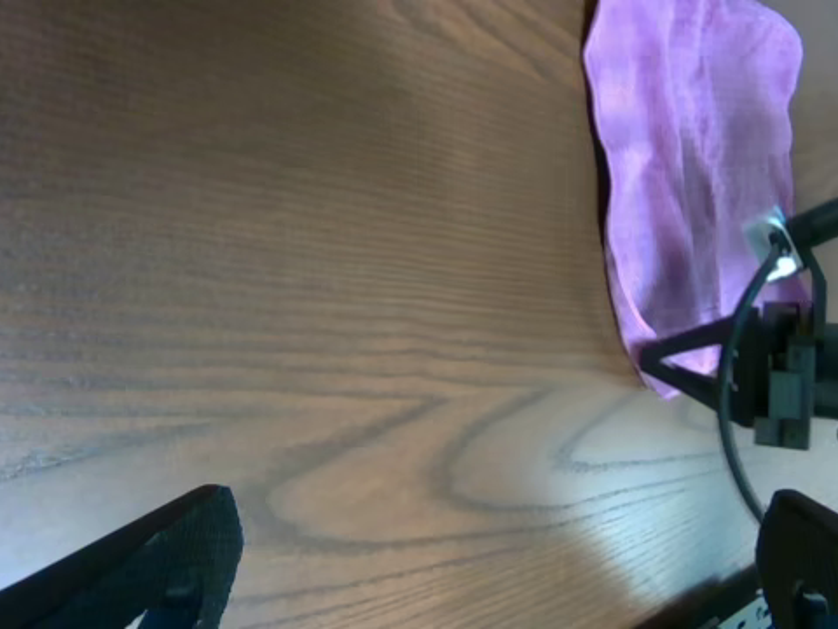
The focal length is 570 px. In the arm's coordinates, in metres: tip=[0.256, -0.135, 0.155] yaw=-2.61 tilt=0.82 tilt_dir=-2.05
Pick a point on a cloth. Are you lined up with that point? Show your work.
Cloth: pixel (692, 60)
Spot straight below the gripper: (200, 383)
Error right in the image ~ 0.330 m
Error up in the image ~ 0.205 m
Image right, in the arm's axes = (cos(yaw), sin(yaw)) = (cos(-2.61), sin(-2.61)) = (-0.862, -0.507)
Image up, in the arm's axes = (-sin(yaw), cos(yaw)) = (0.507, -0.862)
Move = error right * image right + error up * image up = 0.330 * (-0.862, -0.507) + 0.205 * (0.507, -0.862) = (-0.181, -0.344) m
Target = tip + move = (0.256, -0.135) + (-0.181, -0.344) = (0.075, -0.479) m
Length of the move = sqrt((-0.181)**2 + (-0.344)**2) = 0.389 m
Lined up (within 0.02 m)? 0.389 >= 0.02, so no
